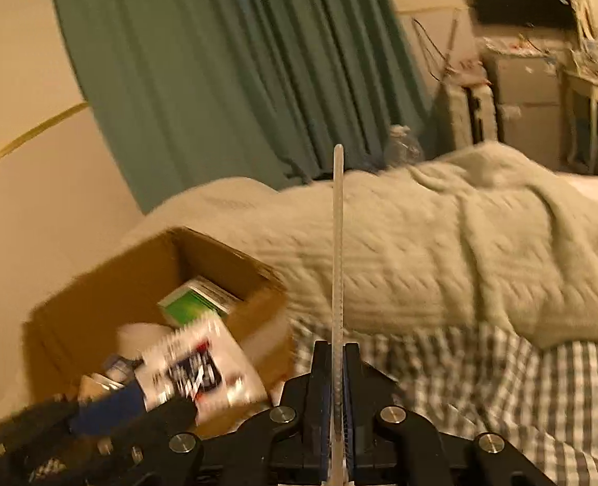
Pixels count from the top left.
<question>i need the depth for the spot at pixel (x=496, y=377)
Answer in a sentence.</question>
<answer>It's roughly 0.252 metres from the lens.</answer>
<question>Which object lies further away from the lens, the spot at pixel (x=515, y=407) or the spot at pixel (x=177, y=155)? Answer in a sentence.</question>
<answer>That's the spot at pixel (x=177, y=155).</answer>
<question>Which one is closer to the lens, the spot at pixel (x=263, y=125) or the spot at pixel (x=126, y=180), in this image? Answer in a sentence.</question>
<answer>The spot at pixel (x=126, y=180) is nearer.</answer>
